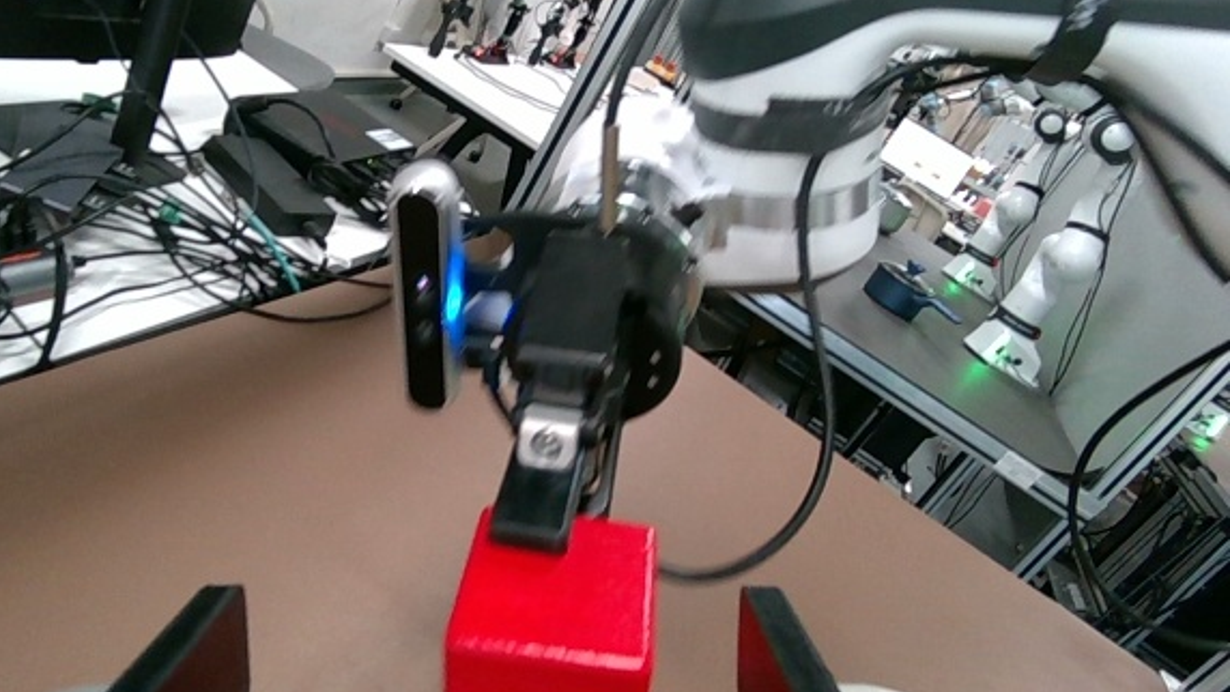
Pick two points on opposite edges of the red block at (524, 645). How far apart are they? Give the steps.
True size ≈ 7.0 cm
Edges: (444, 636), (655, 660)
Size in pixels = √((655 − 444)² + (660 − 636)²) = 212 px
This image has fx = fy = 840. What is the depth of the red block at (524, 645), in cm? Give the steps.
Depth = focal length × true size ÷ size in pixels = 840 × 7.0 ÷ 212 = 27.7 cm
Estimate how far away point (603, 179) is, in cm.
41.2
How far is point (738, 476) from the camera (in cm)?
106.4
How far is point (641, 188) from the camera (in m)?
0.43
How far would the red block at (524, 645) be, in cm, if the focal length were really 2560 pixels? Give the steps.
Depth = focal length × true size ÷ size in pixels = 2560 × 7.0 ÷ 212 = 84.5 cm
